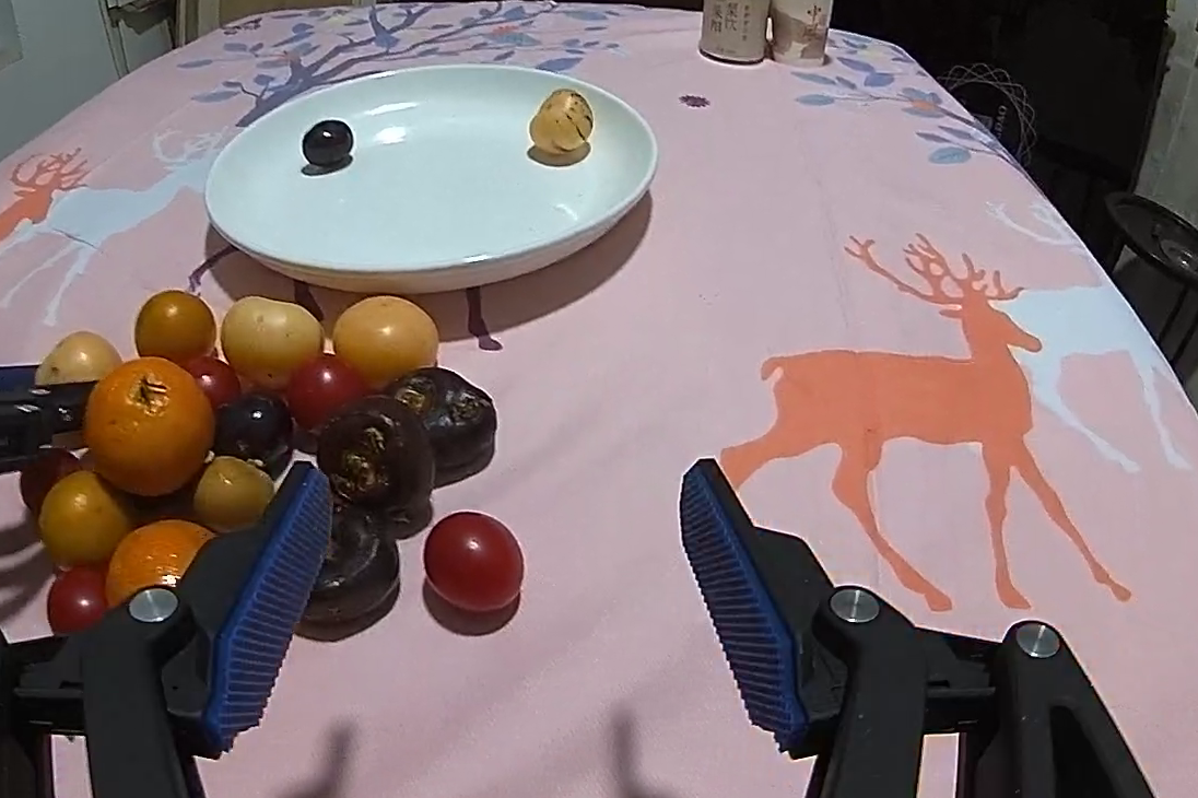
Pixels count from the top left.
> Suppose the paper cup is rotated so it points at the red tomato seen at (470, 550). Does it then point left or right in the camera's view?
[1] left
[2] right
[1]
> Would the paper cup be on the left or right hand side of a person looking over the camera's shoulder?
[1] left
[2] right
[2]
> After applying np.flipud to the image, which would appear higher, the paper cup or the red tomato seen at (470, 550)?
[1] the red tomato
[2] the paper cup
[1]
